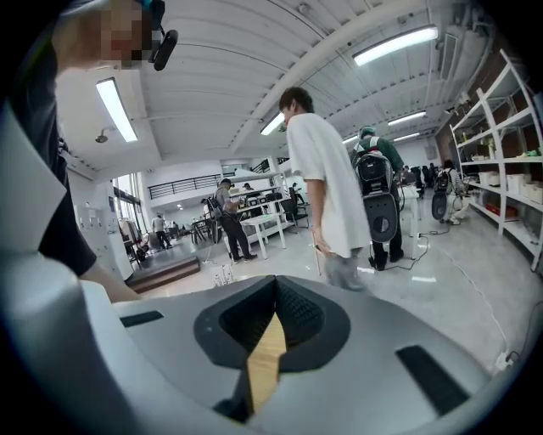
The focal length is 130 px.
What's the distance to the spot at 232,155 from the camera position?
Approx. 3564 mm
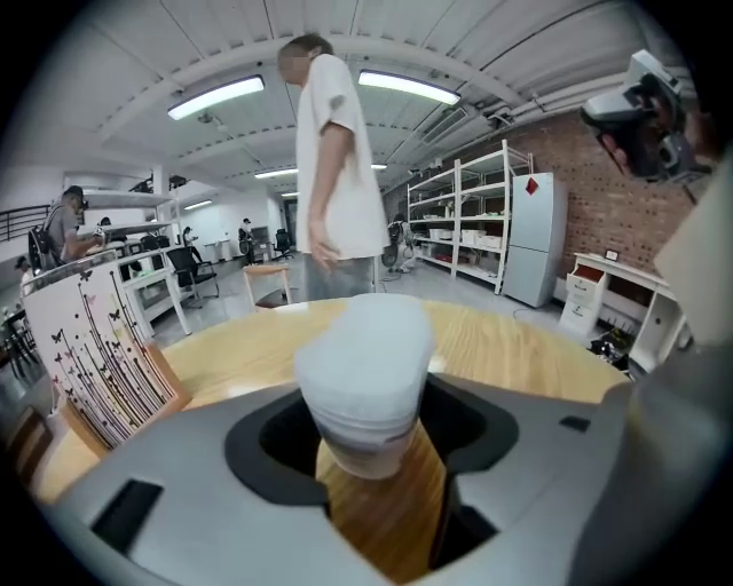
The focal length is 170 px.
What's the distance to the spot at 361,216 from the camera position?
Approx. 459 mm
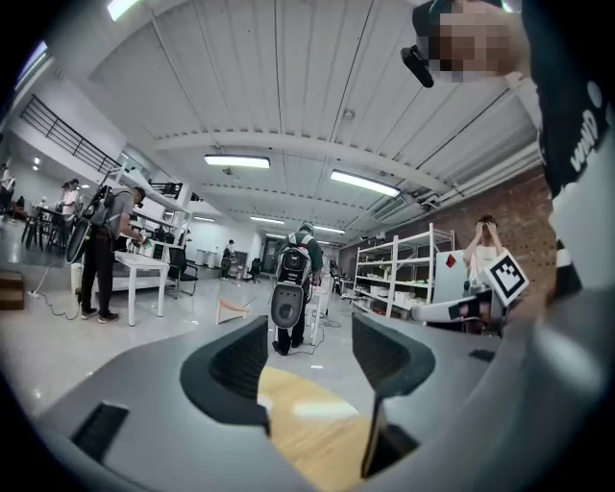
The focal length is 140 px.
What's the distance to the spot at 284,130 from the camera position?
Approx. 1781 mm
